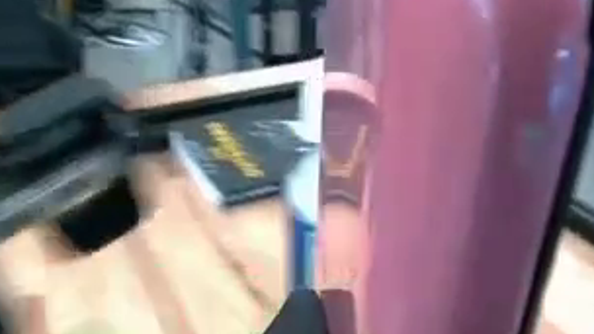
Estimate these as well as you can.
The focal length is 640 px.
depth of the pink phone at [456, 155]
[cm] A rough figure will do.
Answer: 4 cm
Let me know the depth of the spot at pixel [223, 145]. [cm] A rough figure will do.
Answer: 64 cm
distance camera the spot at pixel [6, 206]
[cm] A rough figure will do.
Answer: 18 cm
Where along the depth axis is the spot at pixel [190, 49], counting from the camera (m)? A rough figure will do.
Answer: 3.34 m
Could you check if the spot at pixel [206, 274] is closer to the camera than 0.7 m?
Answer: yes
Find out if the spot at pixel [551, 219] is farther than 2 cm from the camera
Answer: yes
